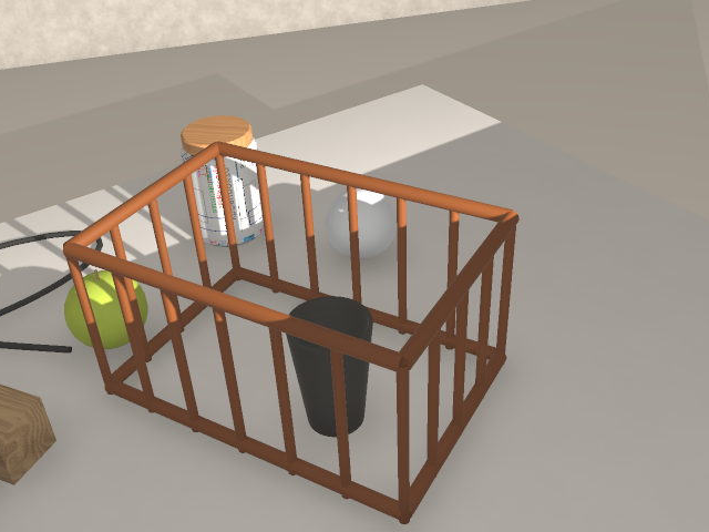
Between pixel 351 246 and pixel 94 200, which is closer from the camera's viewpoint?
pixel 351 246

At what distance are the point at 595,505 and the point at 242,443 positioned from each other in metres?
0.262

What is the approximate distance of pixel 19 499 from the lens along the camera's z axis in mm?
591

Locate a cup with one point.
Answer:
[319, 362]

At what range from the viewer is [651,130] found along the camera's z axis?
8.837 ft

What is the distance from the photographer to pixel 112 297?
690 mm

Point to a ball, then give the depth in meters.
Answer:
(370, 223), 0.780 meters

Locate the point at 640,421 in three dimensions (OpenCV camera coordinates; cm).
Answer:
(22.4, 12.2, 62.9)

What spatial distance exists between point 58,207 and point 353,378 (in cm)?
51.9

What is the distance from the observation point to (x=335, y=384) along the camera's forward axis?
514 millimetres

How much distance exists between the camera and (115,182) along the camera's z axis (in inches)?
100.89

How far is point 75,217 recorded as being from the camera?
3.024ft

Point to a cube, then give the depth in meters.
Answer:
(2, 432), 0.581 meters

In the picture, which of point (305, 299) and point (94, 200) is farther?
point (94, 200)

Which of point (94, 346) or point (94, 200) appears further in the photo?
point (94, 200)

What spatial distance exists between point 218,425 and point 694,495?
0.354m

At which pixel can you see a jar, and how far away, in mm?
(236,180), 810 mm

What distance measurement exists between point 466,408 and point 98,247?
0.449 metres

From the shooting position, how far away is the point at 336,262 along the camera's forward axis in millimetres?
825

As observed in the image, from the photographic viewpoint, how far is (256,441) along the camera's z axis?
2.002 feet

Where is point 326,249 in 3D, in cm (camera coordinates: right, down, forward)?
(-3.0, -1.7, 84.5)
